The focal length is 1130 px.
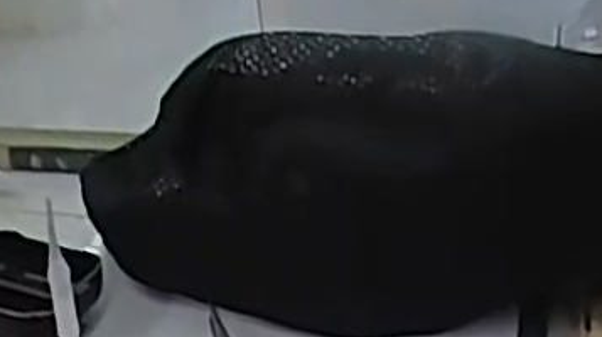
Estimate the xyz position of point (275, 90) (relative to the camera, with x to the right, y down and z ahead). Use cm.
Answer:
(-1.1, -3.3, 48.3)

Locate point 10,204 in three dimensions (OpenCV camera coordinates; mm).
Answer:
(-151, 19, 584)

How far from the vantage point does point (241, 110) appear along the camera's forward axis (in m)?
0.480

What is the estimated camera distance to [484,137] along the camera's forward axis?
16.94 inches

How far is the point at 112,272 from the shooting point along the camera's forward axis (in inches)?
19.23

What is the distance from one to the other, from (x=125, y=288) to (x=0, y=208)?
5.08 inches

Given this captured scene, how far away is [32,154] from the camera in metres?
0.600

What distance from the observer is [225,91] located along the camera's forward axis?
491 millimetres

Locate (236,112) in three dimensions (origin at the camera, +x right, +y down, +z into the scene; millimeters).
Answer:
(-27, -24, 478)

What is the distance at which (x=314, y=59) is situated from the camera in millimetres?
495

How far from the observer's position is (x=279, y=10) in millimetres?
1073

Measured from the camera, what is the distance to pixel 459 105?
44.0 centimetres

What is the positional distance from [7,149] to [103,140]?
5.7 cm

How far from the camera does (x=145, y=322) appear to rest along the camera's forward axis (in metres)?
0.475

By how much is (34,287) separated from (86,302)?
1.59 inches

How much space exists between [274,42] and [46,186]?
159 mm

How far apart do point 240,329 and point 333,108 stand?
0.097m

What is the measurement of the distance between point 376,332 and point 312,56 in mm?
126
